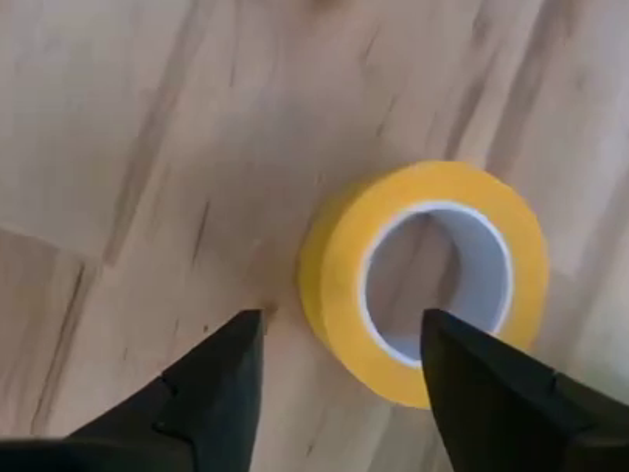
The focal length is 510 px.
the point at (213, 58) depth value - 13.4 centimetres
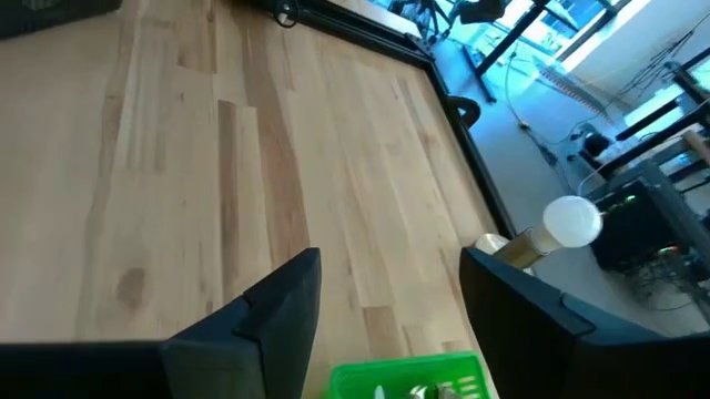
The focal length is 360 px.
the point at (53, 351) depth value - 3.5 centimetres
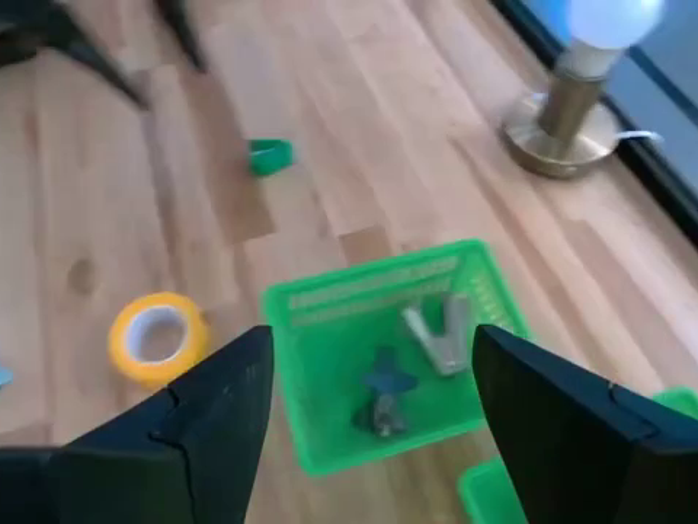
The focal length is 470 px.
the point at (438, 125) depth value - 45.0 centimetres
